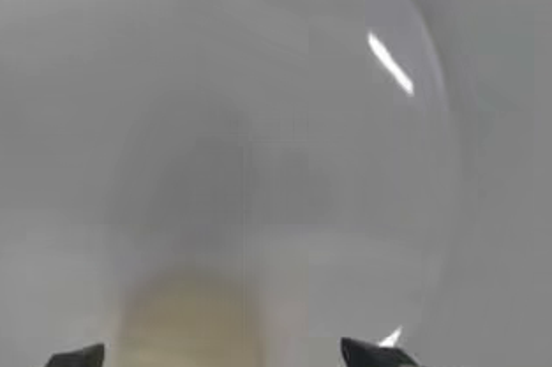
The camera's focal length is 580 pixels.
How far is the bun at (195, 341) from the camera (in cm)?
32.8
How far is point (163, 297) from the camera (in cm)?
31.4
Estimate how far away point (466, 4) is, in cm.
34.4
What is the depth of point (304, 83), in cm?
31.8
